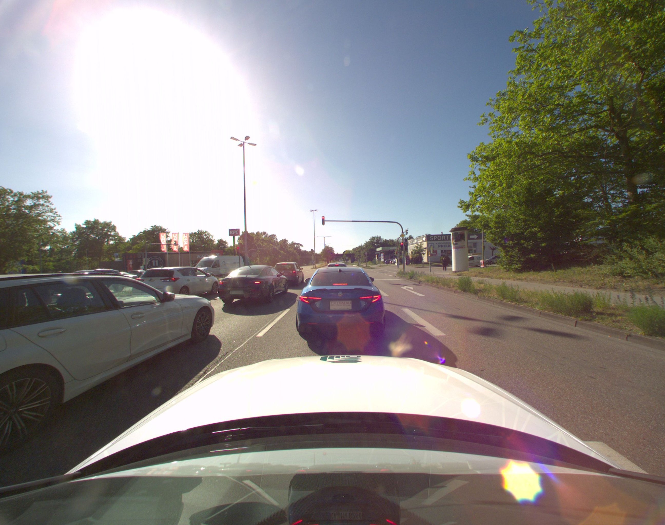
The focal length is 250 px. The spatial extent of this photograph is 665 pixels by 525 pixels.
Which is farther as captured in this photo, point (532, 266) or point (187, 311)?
point (532, 266)

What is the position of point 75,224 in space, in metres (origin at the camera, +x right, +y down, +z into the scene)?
(-80.34, -10.91, 76.31)

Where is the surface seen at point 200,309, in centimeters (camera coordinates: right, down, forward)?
(-270, 94, 493)

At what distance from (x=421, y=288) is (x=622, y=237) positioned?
323 inches

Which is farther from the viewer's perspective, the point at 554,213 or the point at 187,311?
the point at 554,213

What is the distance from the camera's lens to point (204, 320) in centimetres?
507

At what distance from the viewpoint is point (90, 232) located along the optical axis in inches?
2946

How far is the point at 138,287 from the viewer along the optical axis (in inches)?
151

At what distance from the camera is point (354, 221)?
24.8 meters

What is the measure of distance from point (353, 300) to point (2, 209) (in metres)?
30.0

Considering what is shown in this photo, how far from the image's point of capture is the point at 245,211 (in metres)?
26.0

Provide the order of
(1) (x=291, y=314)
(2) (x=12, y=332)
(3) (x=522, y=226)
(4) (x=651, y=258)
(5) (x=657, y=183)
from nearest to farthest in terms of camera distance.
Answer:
(2) (x=12, y=332) → (1) (x=291, y=314) → (4) (x=651, y=258) → (5) (x=657, y=183) → (3) (x=522, y=226)

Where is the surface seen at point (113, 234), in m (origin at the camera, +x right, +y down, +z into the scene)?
(-70.11, -8.09, 77.97)

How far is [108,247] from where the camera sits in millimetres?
79631

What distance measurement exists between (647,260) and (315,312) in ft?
40.3

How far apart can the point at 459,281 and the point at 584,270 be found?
577 centimetres

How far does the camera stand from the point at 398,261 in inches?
2364

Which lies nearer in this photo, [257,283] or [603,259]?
[257,283]

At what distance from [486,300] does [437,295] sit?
2119mm

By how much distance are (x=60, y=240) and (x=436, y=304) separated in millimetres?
31430

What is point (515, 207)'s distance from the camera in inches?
647

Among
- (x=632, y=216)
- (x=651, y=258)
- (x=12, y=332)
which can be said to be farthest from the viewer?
(x=632, y=216)

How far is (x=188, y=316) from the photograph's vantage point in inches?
177
